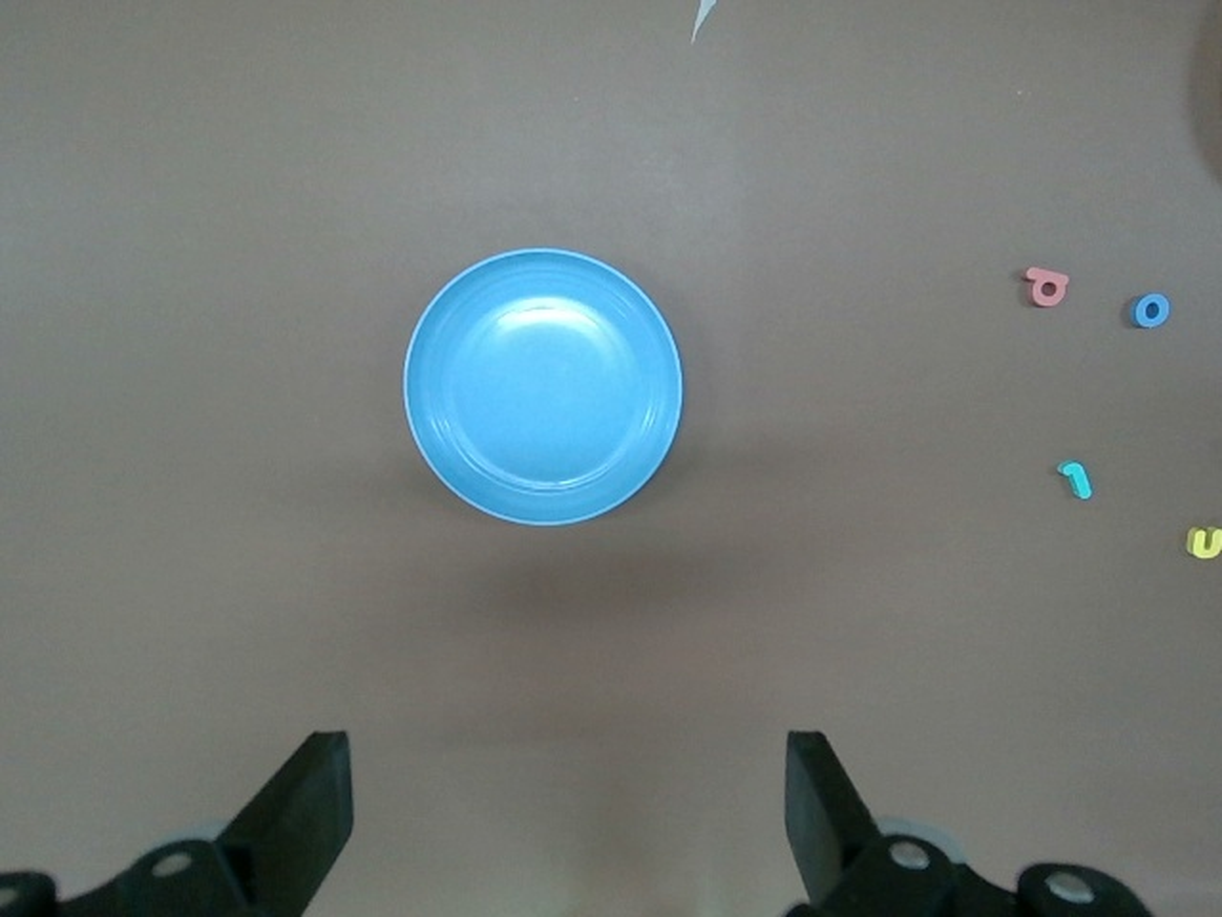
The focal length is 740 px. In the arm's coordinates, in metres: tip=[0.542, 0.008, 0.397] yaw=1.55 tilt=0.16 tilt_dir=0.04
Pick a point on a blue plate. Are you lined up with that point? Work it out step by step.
Blue plate: pixel (541, 373)
Where the gripper would land: (597, 422)
Error right in the image ≈ -0.040 m
Error up in the image ≈ 0.036 m
Image right, in the arm's axes = (cos(yaw), sin(yaw)) = (cos(1.55), sin(1.55)) = (0.021, 1.000)
Image up, in the arm's axes = (-sin(yaw), cos(yaw)) = (-1.000, 0.021)
Move = error right × image right + error up × image up = -0.040 × (0.021, 1.000) + 0.036 × (-1.000, 0.021) = (-0.037, -0.039) m
New position = tip + move = (0.542, 0.008) + (-0.037, -0.039) = (0.505, -0.031) m
Length of the move = √((-0.037)² + (-0.039)²) = 0.054 m
Lined up (within 0.02 m)? 0.054 ≥ 0.02, so no
